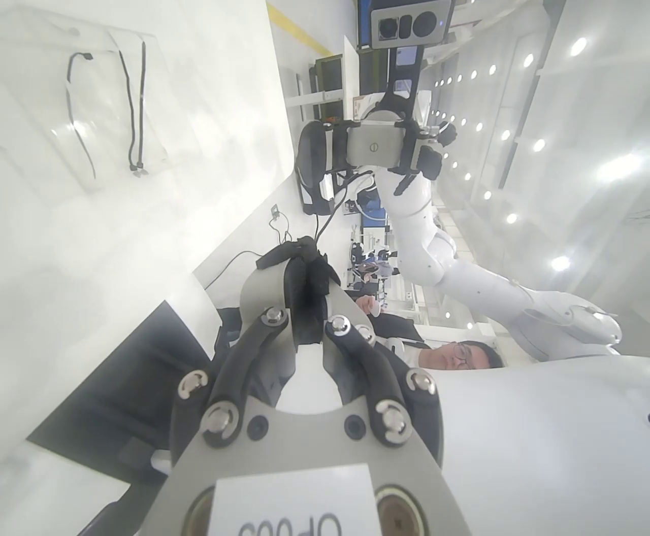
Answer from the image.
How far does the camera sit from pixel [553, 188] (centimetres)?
388.4
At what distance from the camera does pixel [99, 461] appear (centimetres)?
44.8
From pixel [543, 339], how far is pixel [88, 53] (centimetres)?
70.7
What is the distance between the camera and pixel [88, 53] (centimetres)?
17.7
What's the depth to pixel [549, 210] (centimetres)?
396.6
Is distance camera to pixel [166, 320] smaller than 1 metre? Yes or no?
Yes
